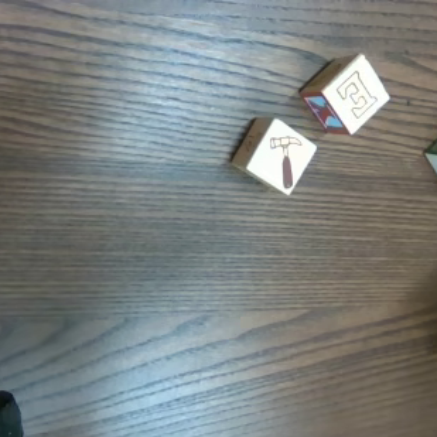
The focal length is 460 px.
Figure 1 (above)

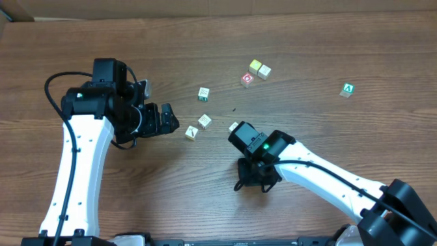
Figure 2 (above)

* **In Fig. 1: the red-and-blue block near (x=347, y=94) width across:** 3.8 centimeters
